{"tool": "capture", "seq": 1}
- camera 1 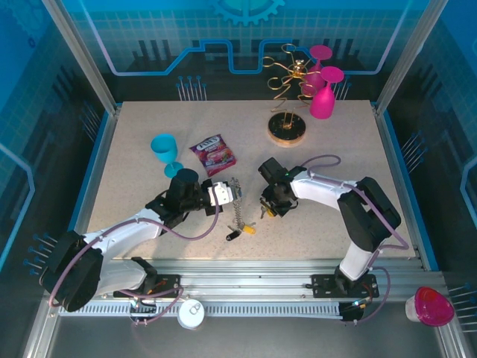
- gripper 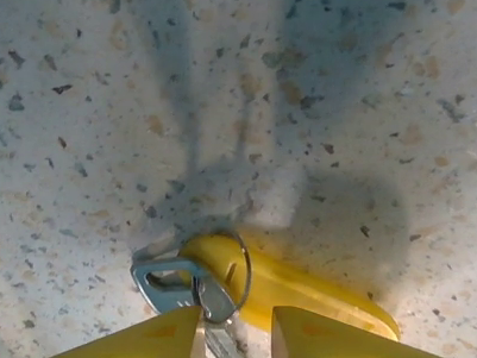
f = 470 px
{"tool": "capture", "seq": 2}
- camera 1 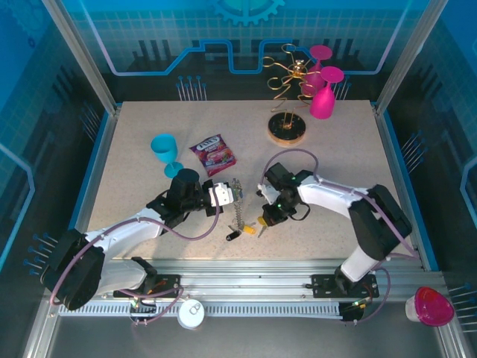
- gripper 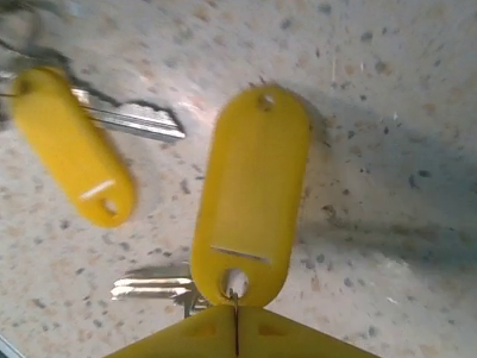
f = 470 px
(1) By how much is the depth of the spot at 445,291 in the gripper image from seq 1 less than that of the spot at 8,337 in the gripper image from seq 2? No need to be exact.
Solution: 80 millimetres
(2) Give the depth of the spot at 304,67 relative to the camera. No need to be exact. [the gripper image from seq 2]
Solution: 97 millimetres
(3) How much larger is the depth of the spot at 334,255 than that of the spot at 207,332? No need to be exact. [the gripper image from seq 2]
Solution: 29 millimetres
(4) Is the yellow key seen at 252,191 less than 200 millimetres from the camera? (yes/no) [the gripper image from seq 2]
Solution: yes
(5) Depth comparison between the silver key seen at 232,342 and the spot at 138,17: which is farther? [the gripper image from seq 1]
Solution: the silver key seen at 232,342
